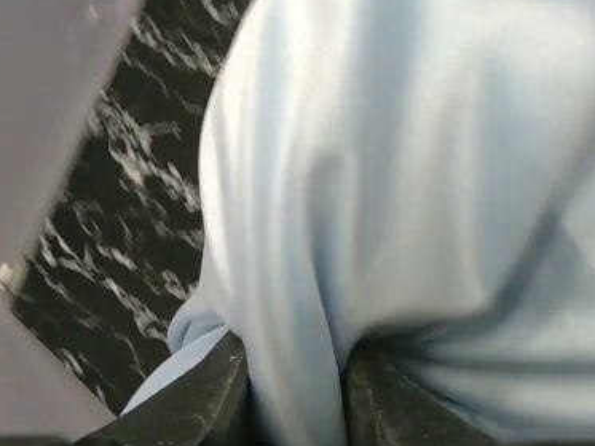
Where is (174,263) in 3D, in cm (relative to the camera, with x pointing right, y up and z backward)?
(-12.5, -4.2, -64.0)

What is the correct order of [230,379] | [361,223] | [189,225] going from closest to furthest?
1. [230,379]
2. [361,223]
3. [189,225]

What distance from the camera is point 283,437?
0.371 feet

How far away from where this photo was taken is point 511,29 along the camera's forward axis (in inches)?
5.69

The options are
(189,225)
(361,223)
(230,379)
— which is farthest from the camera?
(189,225)

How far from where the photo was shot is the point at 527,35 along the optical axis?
144mm

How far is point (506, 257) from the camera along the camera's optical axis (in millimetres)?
138

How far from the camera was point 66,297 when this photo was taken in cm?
71.5

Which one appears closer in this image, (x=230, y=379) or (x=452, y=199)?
(x=230, y=379)

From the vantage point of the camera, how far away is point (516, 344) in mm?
141

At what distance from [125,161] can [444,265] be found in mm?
592

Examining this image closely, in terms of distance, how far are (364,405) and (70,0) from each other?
65.6cm

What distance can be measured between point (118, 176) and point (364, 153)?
59.0cm

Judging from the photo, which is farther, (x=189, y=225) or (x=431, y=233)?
(x=189, y=225)

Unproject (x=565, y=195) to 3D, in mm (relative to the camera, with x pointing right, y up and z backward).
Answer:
(63, 7, -146)

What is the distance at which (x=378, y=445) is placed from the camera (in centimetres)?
8.0

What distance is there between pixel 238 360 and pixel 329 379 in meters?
0.02

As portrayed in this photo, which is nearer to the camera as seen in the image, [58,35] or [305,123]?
[305,123]

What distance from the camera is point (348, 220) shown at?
5.10 inches

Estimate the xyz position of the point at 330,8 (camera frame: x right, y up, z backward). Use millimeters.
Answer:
(7, 47, -140)

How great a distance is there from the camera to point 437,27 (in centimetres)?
14.4

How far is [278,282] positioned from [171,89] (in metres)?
0.57

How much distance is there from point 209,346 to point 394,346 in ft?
0.14
